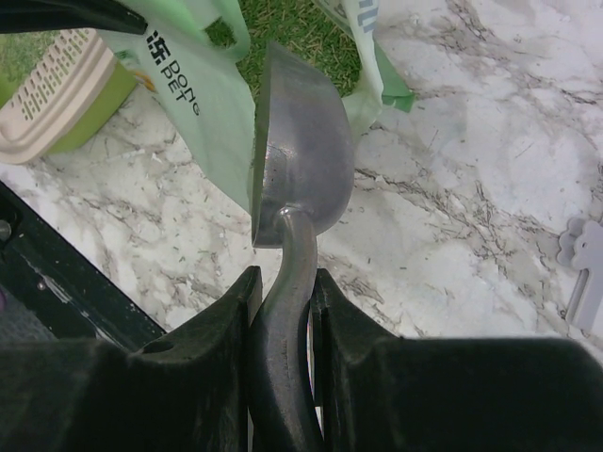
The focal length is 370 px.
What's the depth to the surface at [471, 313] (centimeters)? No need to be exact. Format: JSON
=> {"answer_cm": 37}
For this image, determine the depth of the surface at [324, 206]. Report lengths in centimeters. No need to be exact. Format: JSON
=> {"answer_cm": 15}
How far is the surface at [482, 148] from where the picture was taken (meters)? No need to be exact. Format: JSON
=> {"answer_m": 0.36}
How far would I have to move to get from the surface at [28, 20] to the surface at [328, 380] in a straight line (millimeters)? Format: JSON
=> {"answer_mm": 225}
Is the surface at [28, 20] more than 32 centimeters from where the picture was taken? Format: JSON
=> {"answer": false}
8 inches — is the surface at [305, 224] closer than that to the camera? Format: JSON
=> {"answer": true}
